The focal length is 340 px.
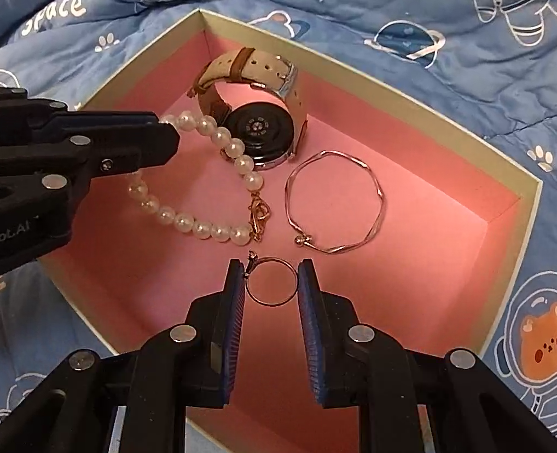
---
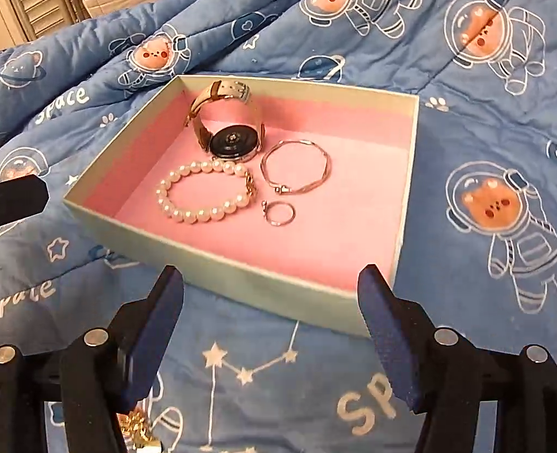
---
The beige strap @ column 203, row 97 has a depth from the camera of 215 millimetres.
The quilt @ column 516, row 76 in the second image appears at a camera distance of 220 millimetres.
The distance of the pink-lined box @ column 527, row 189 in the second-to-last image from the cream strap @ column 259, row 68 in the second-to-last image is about 127 millimetres.
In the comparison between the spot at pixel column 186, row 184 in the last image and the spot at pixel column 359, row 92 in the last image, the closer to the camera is the spot at pixel column 359, row 92 in the last image.
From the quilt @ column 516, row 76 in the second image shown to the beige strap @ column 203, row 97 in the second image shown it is 266 millimetres.
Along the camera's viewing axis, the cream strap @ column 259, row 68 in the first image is 123 millimetres out.
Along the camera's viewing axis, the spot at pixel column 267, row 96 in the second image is 243 millimetres out.
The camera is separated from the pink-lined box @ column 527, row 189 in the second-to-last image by 117 millimetres.
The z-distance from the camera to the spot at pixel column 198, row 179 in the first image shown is 170 millimetres.
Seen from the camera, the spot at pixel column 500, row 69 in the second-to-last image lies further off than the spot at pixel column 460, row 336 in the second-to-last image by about 47 millimetres.
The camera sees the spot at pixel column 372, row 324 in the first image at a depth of 144 millimetres.
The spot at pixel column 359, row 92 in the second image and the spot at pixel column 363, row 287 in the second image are 153 millimetres apart.
